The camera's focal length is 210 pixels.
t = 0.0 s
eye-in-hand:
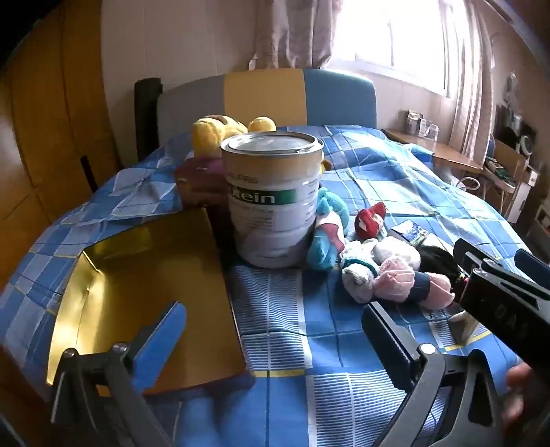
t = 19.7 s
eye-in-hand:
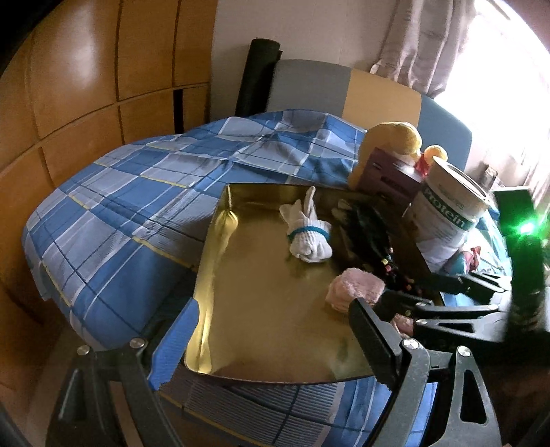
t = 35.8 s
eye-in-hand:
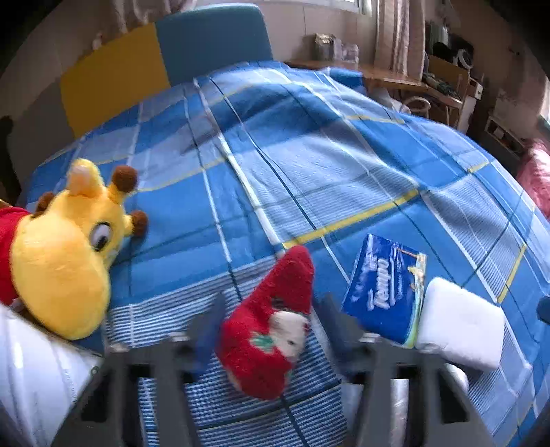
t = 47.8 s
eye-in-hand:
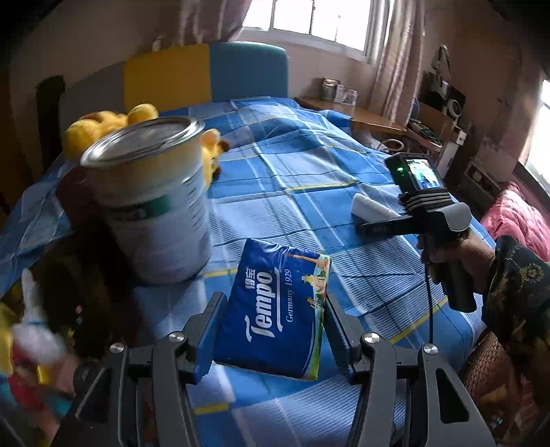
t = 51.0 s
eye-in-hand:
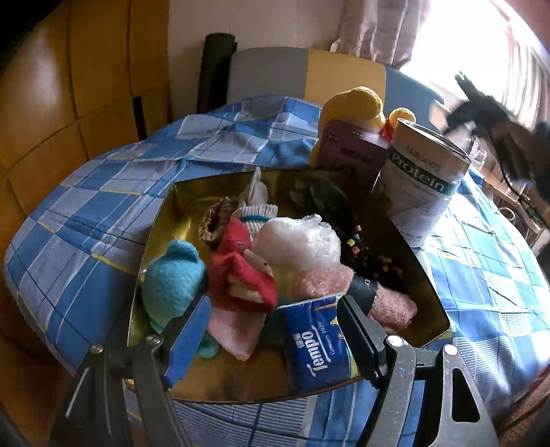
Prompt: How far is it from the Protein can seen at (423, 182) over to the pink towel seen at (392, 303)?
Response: 16.2cm

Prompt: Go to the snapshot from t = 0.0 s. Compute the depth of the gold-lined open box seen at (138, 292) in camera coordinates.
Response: 26.9cm

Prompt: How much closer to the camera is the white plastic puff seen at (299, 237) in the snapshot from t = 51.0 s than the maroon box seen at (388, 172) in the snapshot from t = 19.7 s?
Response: 13.5cm

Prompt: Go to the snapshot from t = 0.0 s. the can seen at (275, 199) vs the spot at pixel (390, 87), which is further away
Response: the spot at pixel (390, 87)

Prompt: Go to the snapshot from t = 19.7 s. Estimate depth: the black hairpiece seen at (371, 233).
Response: 25.3cm

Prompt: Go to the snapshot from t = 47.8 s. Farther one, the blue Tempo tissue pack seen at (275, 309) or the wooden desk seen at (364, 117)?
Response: the wooden desk

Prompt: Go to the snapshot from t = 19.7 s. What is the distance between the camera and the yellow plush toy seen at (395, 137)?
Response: 29.0cm

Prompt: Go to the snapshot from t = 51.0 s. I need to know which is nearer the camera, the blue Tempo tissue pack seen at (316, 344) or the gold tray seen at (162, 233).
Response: the blue Tempo tissue pack

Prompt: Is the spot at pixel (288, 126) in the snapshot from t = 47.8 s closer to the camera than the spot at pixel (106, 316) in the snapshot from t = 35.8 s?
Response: nope

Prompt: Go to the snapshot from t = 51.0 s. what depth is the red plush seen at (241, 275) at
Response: 14.7cm

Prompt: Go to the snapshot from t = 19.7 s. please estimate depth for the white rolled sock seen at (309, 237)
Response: 25.6cm

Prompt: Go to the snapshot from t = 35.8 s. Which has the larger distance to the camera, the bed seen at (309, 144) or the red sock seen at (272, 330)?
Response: the bed

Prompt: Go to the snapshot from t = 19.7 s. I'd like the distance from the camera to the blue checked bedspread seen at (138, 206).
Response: 34.2cm

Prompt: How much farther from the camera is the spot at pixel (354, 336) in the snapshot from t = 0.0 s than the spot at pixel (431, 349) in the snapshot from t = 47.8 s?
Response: 15.1cm

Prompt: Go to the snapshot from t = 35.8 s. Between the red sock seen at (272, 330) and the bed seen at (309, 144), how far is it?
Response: 23.5cm

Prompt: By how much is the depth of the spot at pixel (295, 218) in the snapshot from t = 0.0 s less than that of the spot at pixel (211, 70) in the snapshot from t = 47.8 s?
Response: 40.0cm

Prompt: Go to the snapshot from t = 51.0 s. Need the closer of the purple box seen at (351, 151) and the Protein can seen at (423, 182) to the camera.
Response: the Protein can

